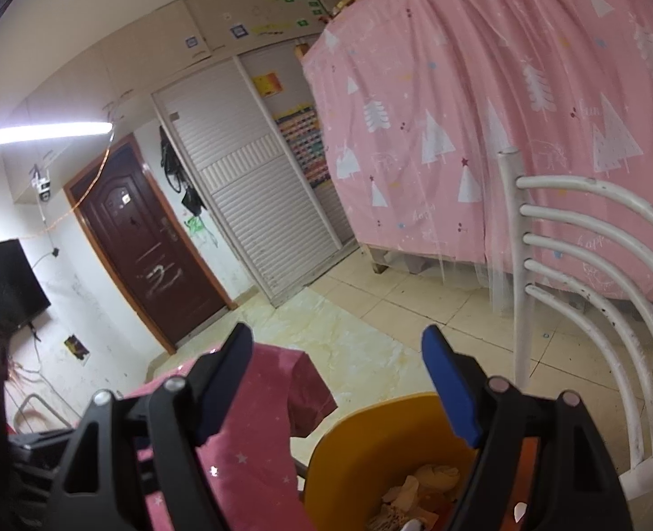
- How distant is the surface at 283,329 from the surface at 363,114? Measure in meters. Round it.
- 1.5 m
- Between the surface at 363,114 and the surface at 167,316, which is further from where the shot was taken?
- The surface at 167,316
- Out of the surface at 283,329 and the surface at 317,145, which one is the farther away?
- The surface at 317,145
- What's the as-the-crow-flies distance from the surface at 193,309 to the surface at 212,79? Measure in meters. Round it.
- 2.1 m
